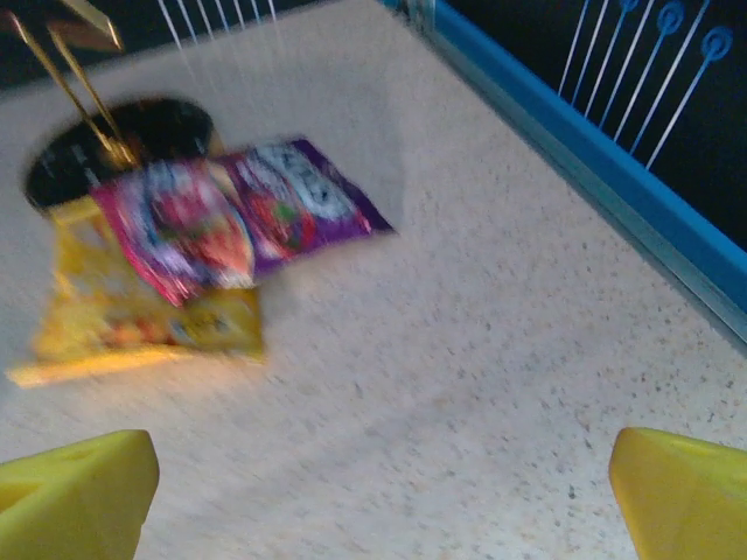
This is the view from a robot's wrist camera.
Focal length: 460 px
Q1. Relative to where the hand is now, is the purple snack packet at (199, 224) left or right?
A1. left

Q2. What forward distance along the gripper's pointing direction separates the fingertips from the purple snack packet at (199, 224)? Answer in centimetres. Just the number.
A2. 19.6

